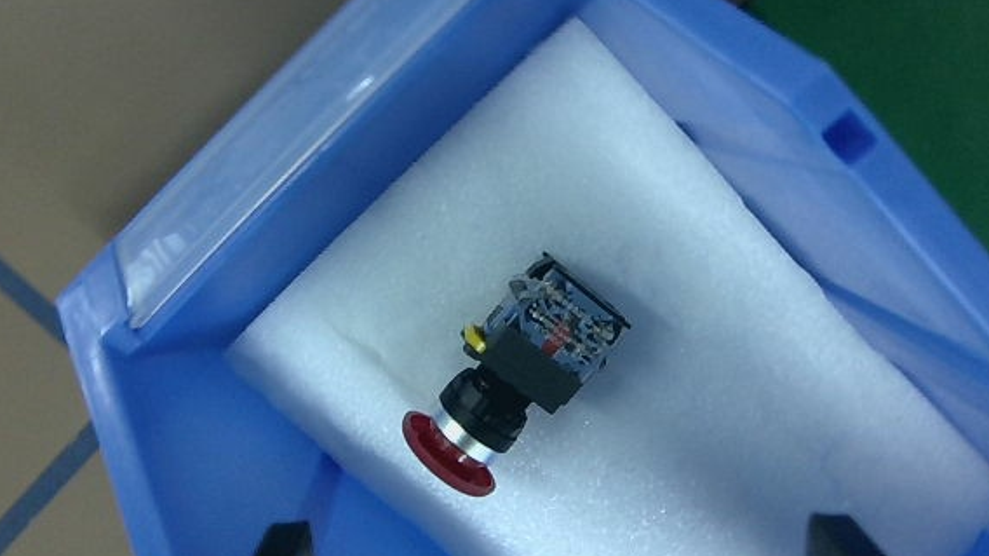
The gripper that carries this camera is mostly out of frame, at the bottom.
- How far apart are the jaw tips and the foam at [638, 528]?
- Estimated at 159 millimetres.
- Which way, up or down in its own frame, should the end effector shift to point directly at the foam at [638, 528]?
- It's down.
